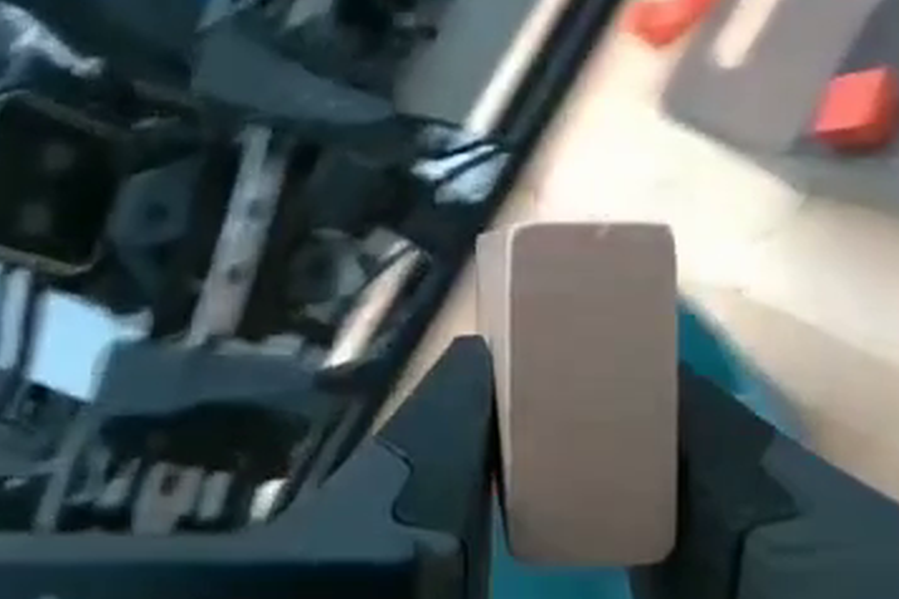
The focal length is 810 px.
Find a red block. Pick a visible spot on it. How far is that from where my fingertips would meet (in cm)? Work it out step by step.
Where the fingertips would meet: pixel (535, 363), depth ~ 10.9 cm
Red block: pixel (865, 104), depth ~ 36.8 cm
Forward = object depth - fingertip depth = 36.8 - 10.9 = 25.9 cm
Right of the fingertips ~ 17.6 cm
Down from the fingertips ~ -7.4 cm
Total distance = sqrt(forward**2 + right**2 + down**2) = sqrt(25.9**2 + 17.6**2 + (-7.4)**2) = 32.2 cm
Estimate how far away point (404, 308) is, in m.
0.68
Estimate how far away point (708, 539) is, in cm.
6.1
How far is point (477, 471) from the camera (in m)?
0.07
